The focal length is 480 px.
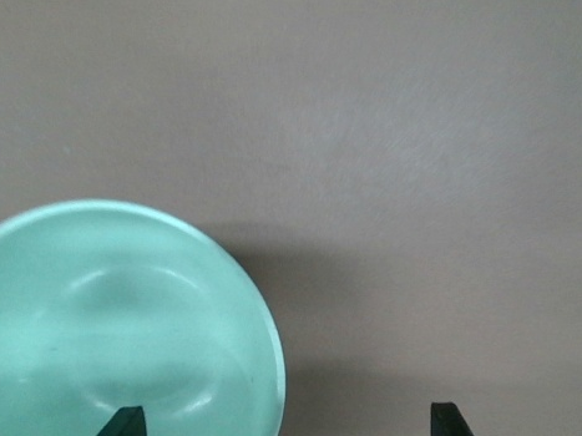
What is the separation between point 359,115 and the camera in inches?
8.73

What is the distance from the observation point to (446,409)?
0.444ft

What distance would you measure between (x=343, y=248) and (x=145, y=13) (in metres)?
0.138

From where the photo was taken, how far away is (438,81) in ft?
0.724

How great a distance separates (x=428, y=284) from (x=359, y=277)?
0.033 metres

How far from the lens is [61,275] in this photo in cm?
21.1

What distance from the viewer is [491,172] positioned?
8.70 inches

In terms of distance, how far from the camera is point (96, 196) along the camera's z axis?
0.225 metres

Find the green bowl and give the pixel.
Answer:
(94,361)

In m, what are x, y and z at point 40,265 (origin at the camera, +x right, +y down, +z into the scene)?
(-0.103, 0.020, 0.203)

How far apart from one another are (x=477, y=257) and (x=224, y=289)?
0.118 metres

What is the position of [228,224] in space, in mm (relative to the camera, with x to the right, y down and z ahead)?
(-28, 3, 224)

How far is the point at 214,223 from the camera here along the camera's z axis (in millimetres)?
224

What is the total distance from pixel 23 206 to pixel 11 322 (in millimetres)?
53

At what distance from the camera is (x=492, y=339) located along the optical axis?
0.222m
